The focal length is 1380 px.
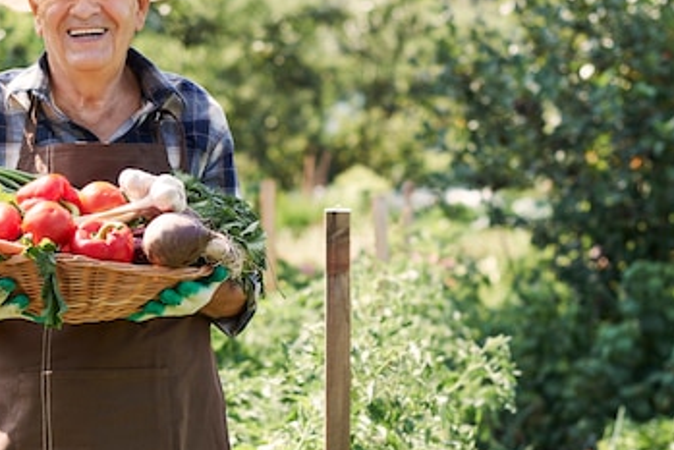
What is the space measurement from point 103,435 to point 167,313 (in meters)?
0.27

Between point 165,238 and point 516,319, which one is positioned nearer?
point 165,238

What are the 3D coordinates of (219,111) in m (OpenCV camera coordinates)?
(-0.23, -0.22, 2.72)

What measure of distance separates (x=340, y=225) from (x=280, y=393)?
2.63 feet

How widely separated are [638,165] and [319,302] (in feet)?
8.00

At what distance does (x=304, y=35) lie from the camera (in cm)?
1068

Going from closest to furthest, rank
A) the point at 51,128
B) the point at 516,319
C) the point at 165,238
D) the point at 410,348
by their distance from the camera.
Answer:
the point at 165,238 → the point at 51,128 → the point at 410,348 → the point at 516,319

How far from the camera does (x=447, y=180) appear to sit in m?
7.18

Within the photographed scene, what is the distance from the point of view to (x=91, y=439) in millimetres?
2377

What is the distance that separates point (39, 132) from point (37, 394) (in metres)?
0.51

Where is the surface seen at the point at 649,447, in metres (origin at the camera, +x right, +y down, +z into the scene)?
(1.17, 0.83, 5.12)

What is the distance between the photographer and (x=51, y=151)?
2516mm

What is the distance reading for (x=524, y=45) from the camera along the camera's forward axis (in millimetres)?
7242

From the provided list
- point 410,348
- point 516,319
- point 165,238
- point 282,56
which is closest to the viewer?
point 165,238

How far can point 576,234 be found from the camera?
23.0ft

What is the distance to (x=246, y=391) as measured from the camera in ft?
13.3

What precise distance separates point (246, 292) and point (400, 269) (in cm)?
338

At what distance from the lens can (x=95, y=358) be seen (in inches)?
93.5

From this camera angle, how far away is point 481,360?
3933mm

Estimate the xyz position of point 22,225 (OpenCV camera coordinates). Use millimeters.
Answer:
(-496, 0, 2170)

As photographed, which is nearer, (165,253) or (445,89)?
(165,253)

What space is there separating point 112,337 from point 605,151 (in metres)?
4.92

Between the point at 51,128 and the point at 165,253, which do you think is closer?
the point at 165,253
